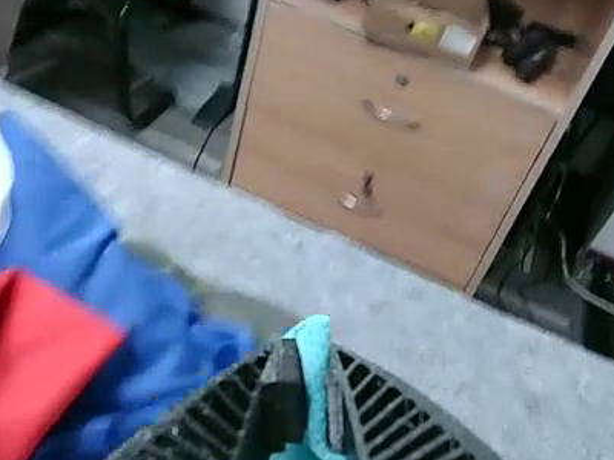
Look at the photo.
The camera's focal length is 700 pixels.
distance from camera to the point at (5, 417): 28.4 centimetres
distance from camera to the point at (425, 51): 110.4 centimetres
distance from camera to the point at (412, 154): 120.4 centimetres
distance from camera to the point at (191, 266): 47.1 centimetres
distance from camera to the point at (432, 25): 108.6 centimetres
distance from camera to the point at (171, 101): 173.0 centimetres
